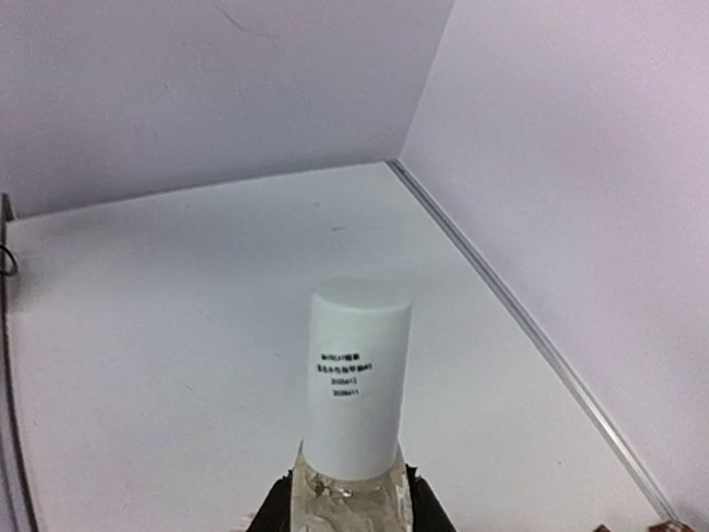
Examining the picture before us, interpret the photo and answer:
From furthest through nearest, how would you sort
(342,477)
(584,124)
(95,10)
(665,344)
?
(584,124), (665,344), (95,10), (342,477)

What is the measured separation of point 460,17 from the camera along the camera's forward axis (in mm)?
718

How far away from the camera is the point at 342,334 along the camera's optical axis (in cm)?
7.1

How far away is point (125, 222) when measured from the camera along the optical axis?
0.623 meters

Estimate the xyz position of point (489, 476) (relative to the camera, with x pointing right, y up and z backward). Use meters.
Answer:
(0.163, -0.254, -0.519)

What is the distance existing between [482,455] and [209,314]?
1.247 feet

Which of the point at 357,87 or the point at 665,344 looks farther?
the point at 357,87

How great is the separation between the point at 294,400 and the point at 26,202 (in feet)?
1.734

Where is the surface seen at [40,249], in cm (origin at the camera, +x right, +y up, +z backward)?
(-42.7, 2.1, -54.8)

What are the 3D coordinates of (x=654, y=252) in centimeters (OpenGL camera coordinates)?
(39.3, 1.6, -53.6)

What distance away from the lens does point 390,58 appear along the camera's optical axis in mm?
785

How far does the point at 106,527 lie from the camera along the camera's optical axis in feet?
1.209

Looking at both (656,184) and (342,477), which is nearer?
(342,477)

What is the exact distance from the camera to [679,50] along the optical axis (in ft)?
1.443

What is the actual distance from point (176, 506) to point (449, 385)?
36.4 cm

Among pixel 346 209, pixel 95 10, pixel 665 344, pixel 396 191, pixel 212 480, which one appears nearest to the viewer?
pixel 212 480

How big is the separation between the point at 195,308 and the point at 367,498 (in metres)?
0.532

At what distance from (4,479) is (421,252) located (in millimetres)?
652

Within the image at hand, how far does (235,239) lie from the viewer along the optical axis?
659 mm

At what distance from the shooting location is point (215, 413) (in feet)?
1.596

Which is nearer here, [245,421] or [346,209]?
[245,421]

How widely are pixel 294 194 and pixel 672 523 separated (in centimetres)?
75.0

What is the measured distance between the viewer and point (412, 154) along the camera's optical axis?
902mm
